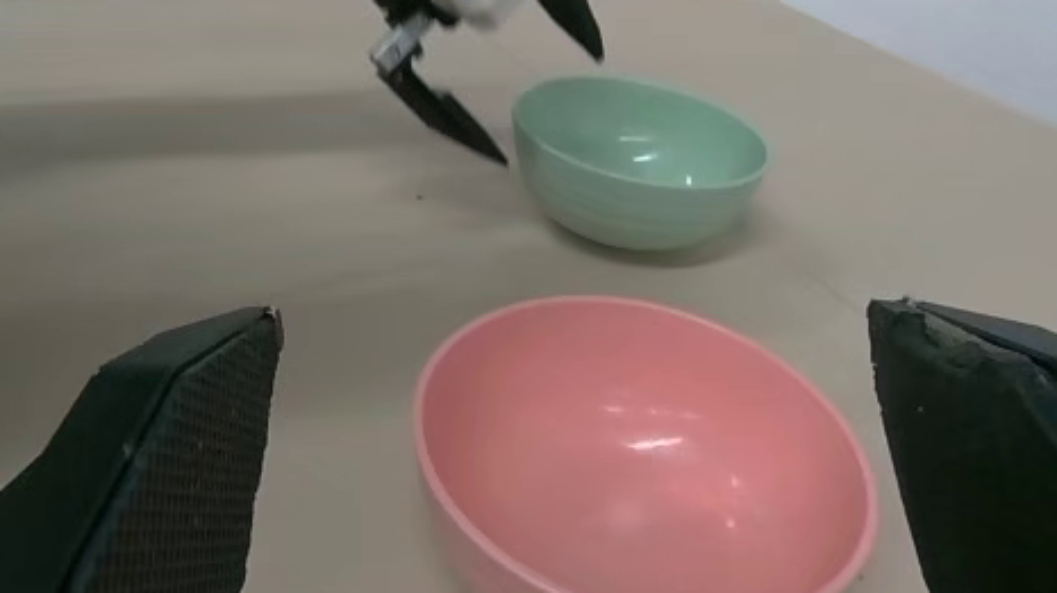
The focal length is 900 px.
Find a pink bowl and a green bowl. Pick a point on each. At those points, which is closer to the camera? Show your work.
Pink bowl: at (655, 498), depth ≈ 28.7 cm
Green bowl: at (646, 196), depth ≈ 39.8 cm
Depths: 28.7 < 39.8
Closer to the camera: pink bowl
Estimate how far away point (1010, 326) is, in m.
0.081
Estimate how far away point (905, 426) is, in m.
0.092
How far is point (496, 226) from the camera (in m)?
0.423
